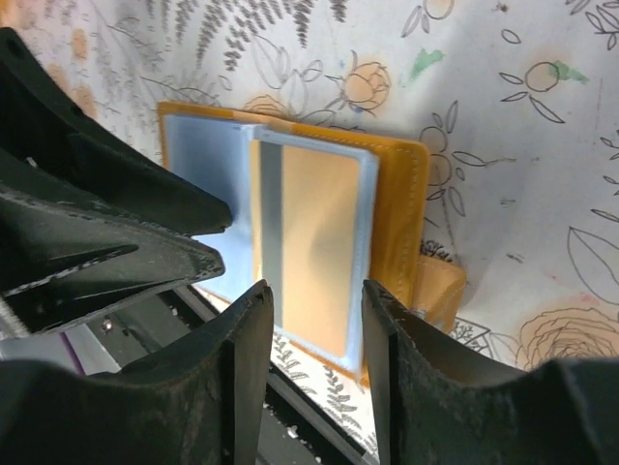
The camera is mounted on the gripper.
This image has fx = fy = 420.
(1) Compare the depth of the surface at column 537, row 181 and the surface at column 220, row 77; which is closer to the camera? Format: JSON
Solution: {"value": "surface at column 537, row 181"}
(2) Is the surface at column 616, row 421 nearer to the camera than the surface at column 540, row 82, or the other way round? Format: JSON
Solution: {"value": "surface at column 616, row 421"}
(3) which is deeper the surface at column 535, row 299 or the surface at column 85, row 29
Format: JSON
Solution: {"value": "surface at column 85, row 29"}
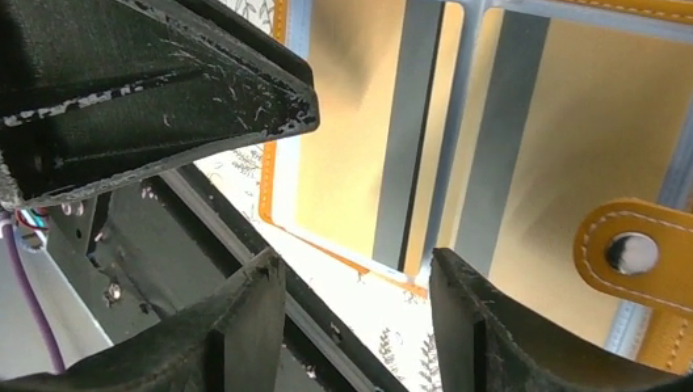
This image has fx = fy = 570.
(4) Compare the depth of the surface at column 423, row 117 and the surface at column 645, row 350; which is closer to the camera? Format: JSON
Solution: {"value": "surface at column 645, row 350"}
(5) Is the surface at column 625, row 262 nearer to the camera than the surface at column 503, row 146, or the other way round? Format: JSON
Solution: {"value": "surface at column 625, row 262"}
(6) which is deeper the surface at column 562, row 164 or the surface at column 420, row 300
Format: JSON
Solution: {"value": "surface at column 420, row 300"}
